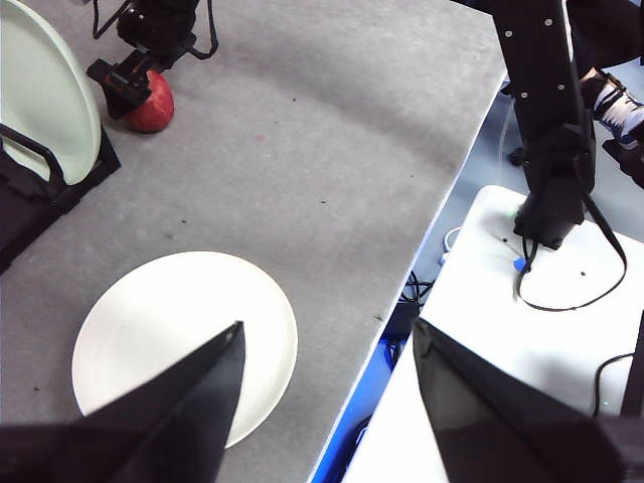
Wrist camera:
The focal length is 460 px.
1. To grab the plate at (179, 299), do I steer left or right?
A) left
B) right
A) left
2. Robot, how far forward along the tool axis is the plate at (179, 299) from your fingertips?
A) 14.8 cm
B) 7.2 cm
C) 3.5 cm
D) 30.5 cm
D) 30.5 cm
